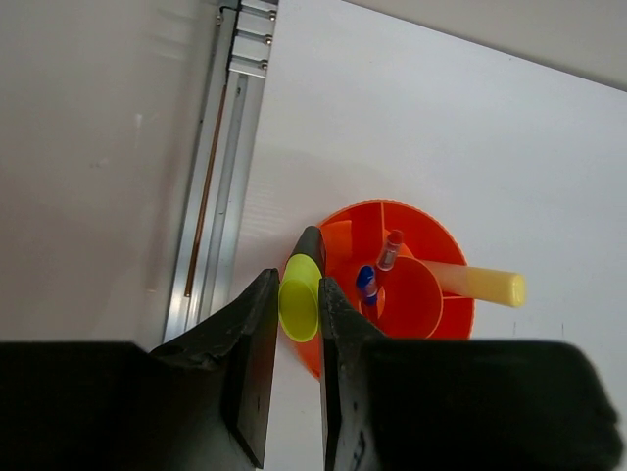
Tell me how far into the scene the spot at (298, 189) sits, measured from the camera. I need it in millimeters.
That's 375 mm.
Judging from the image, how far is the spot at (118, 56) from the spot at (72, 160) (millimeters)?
I'd say 107 mm.
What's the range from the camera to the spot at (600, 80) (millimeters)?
Roughly 479 mm.
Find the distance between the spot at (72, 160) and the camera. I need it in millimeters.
The depth is 335 mm.
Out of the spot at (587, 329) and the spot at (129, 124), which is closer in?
The spot at (129, 124) is in front.
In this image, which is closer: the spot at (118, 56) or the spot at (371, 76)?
The spot at (118, 56) is in front.
